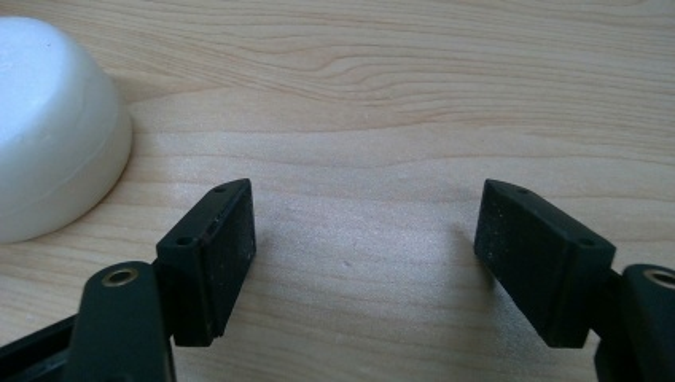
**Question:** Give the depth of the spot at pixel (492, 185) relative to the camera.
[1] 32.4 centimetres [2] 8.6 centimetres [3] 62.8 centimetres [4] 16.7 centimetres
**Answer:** 2

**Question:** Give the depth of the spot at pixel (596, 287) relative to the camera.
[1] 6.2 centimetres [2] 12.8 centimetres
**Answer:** 1

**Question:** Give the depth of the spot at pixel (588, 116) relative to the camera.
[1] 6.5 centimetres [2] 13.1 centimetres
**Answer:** 2

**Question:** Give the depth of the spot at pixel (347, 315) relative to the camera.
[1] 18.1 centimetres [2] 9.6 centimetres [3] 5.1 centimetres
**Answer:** 2

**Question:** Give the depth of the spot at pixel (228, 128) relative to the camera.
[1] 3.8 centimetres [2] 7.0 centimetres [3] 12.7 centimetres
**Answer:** 3

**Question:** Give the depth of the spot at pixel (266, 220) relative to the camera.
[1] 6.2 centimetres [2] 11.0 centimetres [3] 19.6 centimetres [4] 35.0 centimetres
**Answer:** 2

